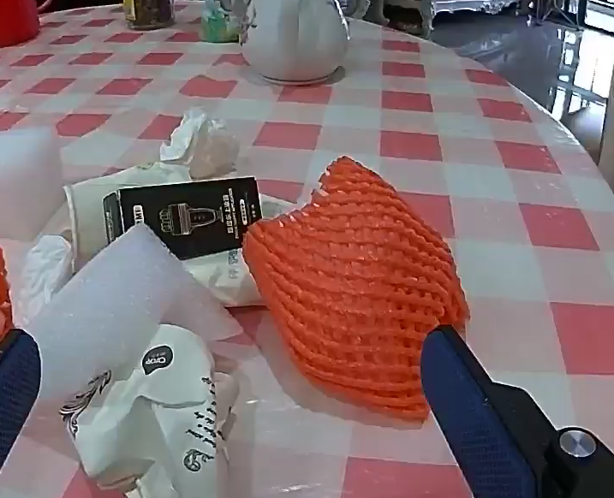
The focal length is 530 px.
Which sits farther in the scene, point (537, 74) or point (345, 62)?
point (537, 74)

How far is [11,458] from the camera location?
20.0 cm

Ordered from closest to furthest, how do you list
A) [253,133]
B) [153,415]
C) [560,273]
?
1. [153,415]
2. [560,273]
3. [253,133]

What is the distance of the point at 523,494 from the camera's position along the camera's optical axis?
71 mm

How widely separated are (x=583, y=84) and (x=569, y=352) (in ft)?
12.357

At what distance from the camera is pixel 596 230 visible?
359mm

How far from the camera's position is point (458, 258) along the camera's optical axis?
0.333m

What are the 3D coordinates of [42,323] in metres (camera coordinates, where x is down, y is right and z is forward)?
(0.031, -0.100, 0.183)

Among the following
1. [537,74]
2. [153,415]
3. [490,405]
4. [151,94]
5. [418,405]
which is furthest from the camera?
[537,74]

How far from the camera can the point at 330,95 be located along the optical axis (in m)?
0.560

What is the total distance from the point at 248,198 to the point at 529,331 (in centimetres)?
18.0

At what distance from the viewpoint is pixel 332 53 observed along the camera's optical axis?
0.563 m

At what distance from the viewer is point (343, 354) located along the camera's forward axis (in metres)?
0.219

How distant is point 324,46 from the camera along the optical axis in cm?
54.9

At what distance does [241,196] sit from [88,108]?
33.2 cm

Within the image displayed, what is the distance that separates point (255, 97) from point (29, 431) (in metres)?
0.431

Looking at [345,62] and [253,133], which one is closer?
[253,133]

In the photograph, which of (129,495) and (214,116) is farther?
(214,116)

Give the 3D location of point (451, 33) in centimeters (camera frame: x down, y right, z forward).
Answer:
(-170.1, 121.8, 392.1)

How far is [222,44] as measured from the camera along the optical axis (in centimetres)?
72.9

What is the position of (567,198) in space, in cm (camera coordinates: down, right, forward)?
(-3.7, 21.6, 39.7)

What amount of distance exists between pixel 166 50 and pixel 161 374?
0.635 metres

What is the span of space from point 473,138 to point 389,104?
10.9 centimetres
